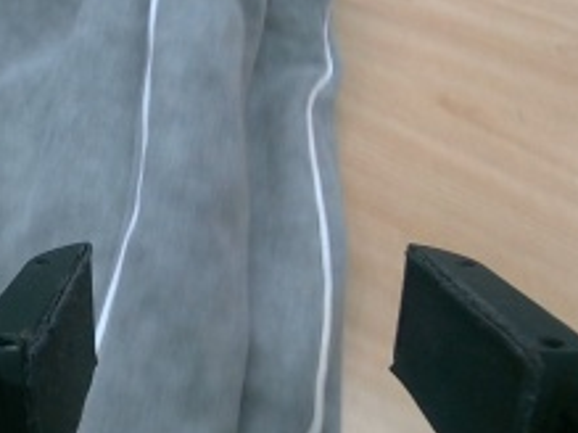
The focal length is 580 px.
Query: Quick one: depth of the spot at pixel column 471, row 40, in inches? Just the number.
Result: 10.1
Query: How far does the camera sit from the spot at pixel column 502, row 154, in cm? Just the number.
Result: 22.1
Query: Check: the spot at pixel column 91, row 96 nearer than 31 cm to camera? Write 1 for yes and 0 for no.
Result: 1
